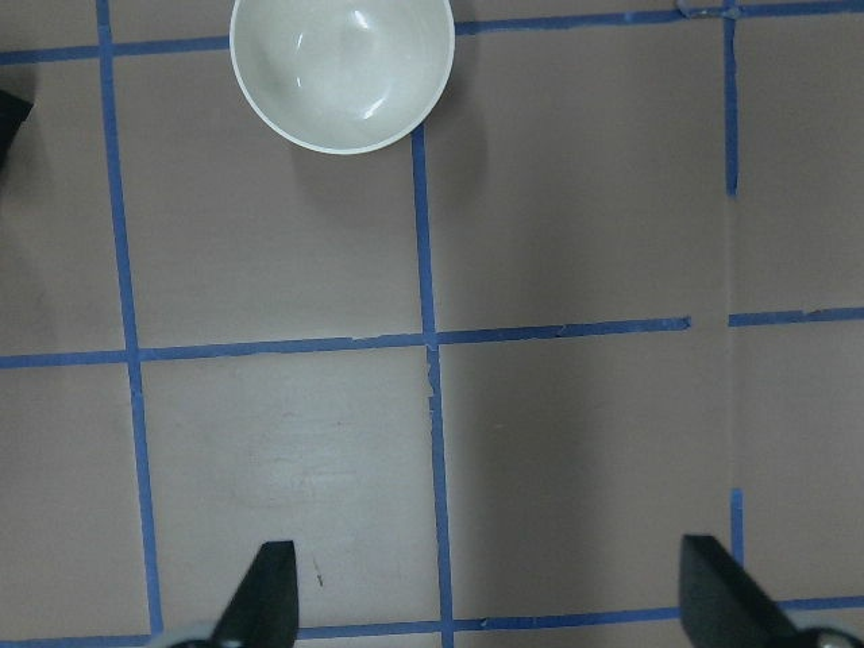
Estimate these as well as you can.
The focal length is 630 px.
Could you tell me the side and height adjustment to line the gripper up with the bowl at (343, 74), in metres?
I'd say 0.085 m left and 0.212 m up.

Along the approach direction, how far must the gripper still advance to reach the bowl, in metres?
About 0.341 m along the axis.

